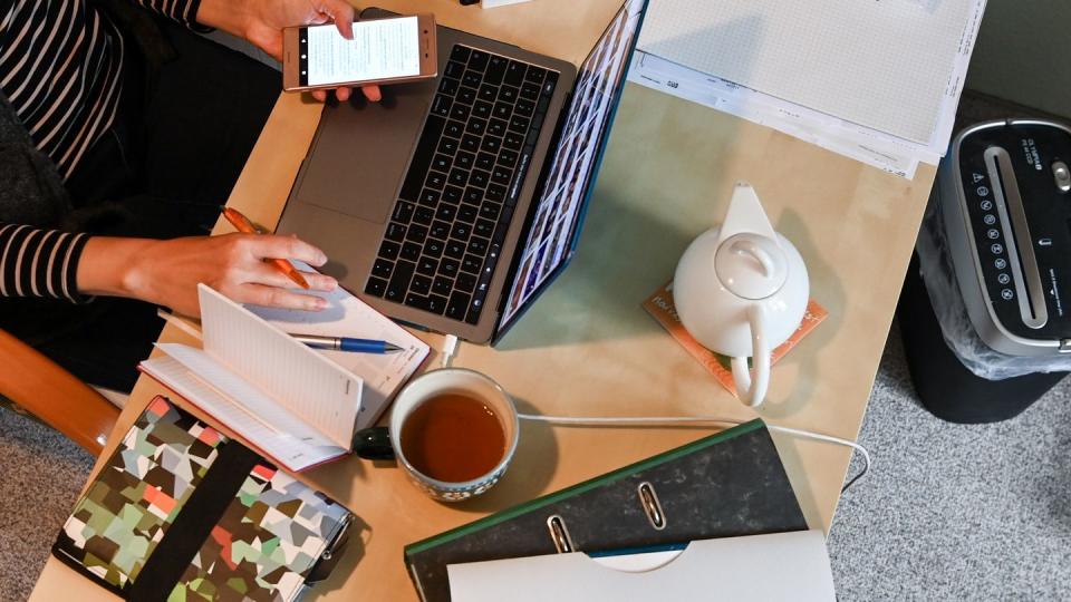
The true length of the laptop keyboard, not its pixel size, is 0.264 metres.
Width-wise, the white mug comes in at 0.116 metres.
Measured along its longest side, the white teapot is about 0.194 metres.
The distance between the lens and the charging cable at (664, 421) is 1.143 metres.
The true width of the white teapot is 0.121 metres.
